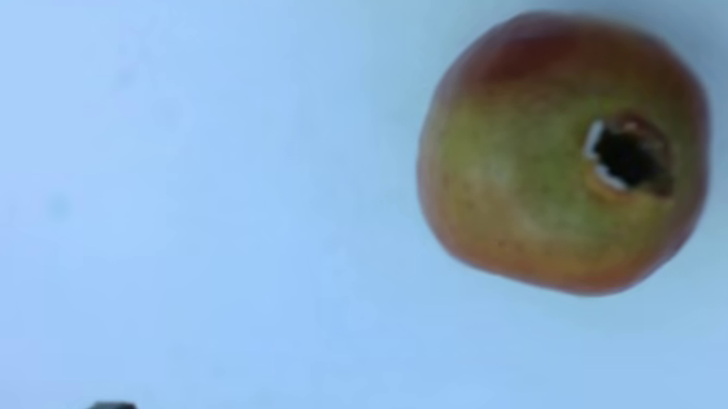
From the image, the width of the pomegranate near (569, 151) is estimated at 73 mm.
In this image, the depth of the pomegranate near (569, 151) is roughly 179 mm.
